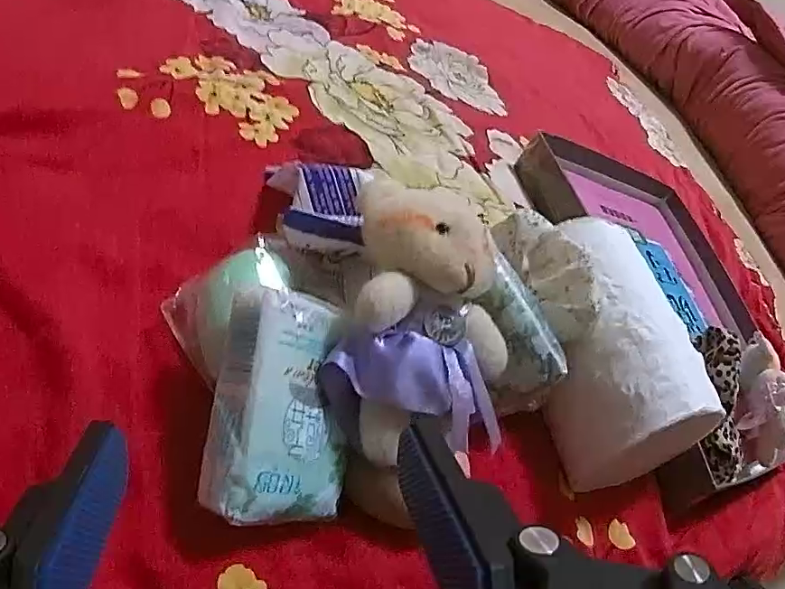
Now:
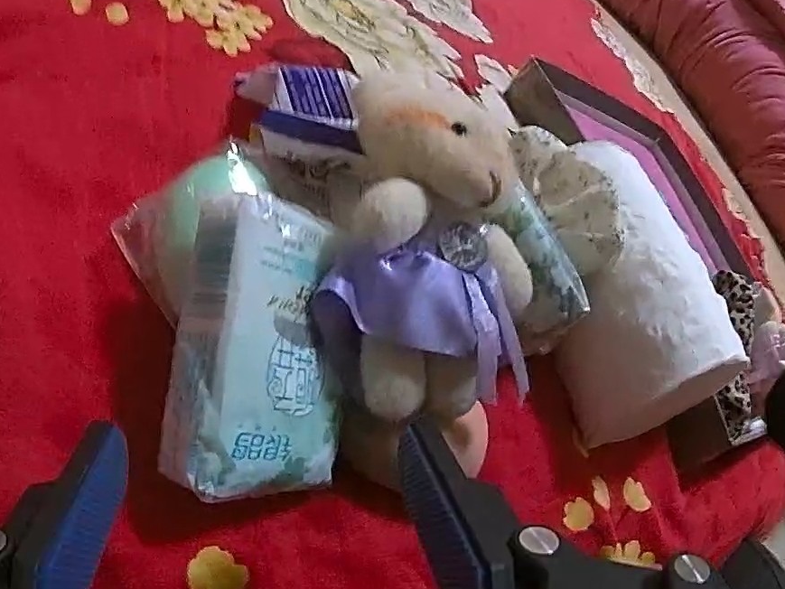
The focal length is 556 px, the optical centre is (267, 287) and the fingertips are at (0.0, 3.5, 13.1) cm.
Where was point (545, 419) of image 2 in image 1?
[530, 466]
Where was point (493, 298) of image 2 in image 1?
[468, 367]
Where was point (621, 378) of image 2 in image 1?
[598, 432]
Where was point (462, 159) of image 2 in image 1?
[442, 255]
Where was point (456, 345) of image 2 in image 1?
[434, 406]
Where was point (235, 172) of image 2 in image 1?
[262, 266]
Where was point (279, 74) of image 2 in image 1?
[301, 173]
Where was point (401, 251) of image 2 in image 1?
[393, 331]
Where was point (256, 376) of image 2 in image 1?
[274, 429]
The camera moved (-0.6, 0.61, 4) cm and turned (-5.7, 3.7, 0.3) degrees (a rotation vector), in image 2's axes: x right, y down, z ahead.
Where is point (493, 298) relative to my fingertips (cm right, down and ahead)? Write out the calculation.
Same point in image 1: (468, 367)
Lens distortion: small
Corrected for the turn = (468, 367) rotated by (5.7, -3.7, -0.3) degrees = (427, 309)
Disparity in x = 427 - 493 = -66 px
Pixels from centre = 427 - 267 = 160 px
Depth = (focal length × move right - pixels from centre × move ahead) / disparity = (556 × (-0.6) - 160 × 4) / (-66) = (-333.6 - 640) / (-66) = -973.6 / (-66) = 14.8 cm
Right of the camera ≈ 6.4 cm
Down from the camera ≈ 0.3 cm
From the fingertips = (right, down, depth) - fingertips = (6.4, 0.3, 14.8) - (0.0, 3.5, 13.1) = (6.4, -3.2, 1.7) cm
If I closed now, would that point be between the fingertips? no
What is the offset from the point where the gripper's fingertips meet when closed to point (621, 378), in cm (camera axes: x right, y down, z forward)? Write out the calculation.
Same point in image 1: (598, 432)
Lens distortion: large, but it has little effect on this depth
Corrected for the turn = (598, 432) rotated by (5.7, -3.7, -0.3) degrees = (546, 369)
Disparity in x = 546 - 621 = -75 px
Pixels from centre = 546 - 267 = 279 px
Depth = (focal length × move right - pixels from centre × move ahead) / disparity = (556 × (-0.6) - 279 × 4) / (-75) = (-333.6 - 1116) / (-75) = -1449.6 / (-75) = 19.3 cm
Right of the camera ≈ 14.6 cm
Down from the camera ≈ 3.8 cm
From the fingertips = (right, down, depth) - fingertips = (14.6, 3.8, 19.3) - (0.0, 3.5, 13.1) = (14.6, 0.3, 6.2) cm
If I closed now, would that point be between the fingertips? no
